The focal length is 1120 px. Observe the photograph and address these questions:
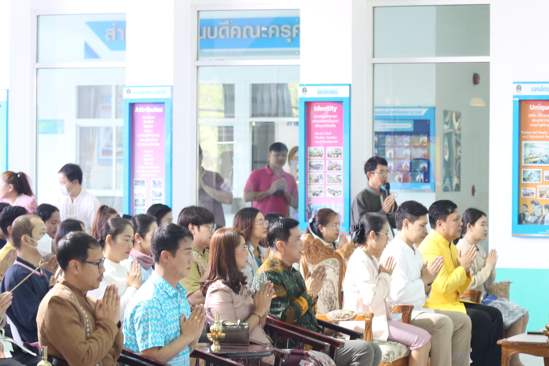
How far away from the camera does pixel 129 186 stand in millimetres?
11394

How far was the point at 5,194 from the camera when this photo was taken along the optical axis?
997 cm

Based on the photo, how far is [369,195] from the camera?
32.5 ft

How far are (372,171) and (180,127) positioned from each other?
2.32 meters

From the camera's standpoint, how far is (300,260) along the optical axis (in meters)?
7.74

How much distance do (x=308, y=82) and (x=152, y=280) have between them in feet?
19.3

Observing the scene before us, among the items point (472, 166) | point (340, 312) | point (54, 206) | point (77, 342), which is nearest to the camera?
point (77, 342)

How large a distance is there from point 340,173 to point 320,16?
1.54 meters

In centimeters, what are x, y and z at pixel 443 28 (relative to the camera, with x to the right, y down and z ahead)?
(168, -152, 1112)

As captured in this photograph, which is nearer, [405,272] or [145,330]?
[145,330]

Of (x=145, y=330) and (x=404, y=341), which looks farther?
(x=404, y=341)

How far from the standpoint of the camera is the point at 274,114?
11.5m

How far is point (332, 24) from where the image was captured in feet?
35.7

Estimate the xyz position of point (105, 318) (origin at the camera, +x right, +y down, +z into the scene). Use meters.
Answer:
(-0.74, 0.59, 4.88)

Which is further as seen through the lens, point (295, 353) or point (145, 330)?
point (295, 353)

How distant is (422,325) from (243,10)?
5.06 metres

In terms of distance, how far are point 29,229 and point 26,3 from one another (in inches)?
242

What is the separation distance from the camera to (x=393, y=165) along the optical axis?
11271mm

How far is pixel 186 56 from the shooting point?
1147cm

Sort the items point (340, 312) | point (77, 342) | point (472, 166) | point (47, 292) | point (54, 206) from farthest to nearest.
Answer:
1. point (472, 166)
2. point (54, 206)
3. point (340, 312)
4. point (47, 292)
5. point (77, 342)

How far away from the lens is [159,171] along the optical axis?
11.3m

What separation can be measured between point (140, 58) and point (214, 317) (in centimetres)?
578

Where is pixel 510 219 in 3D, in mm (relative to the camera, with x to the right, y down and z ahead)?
(2219, 345, 10459)
